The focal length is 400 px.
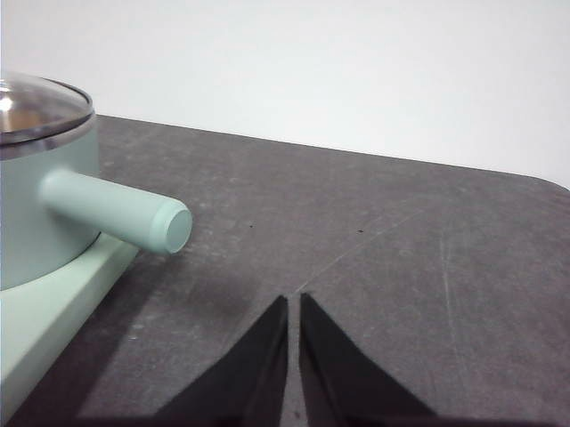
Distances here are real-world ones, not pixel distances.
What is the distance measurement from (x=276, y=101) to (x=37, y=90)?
0.443m

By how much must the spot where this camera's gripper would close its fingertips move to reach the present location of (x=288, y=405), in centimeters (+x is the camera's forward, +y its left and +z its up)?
(13.5, 0.4, -9.4)

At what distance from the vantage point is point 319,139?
2.389 ft

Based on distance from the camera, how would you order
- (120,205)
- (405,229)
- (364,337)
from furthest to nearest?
(405,229), (364,337), (120,205)

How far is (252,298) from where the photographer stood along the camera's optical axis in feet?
1.125

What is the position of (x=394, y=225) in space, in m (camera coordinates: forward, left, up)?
(0.497, -0.126, -0.017)

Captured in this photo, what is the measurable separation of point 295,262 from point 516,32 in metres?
0.529

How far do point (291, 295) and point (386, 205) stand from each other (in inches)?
9.69

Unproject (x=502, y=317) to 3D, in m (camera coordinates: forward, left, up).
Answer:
(0.364, -0.190, -0.095)

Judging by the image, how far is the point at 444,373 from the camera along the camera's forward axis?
0.298 metres

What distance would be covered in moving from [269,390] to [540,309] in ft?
1.257

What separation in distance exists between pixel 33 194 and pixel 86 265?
6.1 centimetres

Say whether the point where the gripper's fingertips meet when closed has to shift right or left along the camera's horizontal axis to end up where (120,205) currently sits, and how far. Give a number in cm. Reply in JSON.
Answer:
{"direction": "left", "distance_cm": 9.2}

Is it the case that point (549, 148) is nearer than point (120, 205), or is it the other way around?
point (120, 205)

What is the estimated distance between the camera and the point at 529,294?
400 mm

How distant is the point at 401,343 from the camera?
0.319 metres

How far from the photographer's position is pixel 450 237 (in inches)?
19.13

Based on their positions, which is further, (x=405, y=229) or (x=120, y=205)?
(x=405, y=229)

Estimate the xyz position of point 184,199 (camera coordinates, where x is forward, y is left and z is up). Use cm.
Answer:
(48.7, 13.0, 1.5)

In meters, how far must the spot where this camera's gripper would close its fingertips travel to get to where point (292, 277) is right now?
0.255

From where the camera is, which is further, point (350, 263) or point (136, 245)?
point (350, 263)

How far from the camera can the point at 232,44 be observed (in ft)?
2.194

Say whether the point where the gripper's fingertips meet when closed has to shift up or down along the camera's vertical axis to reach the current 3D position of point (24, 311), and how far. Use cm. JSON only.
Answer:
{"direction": "down", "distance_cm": 2.6}

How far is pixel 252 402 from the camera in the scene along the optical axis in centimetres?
7.1

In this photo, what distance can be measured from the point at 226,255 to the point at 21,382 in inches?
8.28

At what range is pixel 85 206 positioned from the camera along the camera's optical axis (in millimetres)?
221

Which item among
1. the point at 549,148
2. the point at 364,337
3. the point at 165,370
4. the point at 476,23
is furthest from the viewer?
the point at 549,148
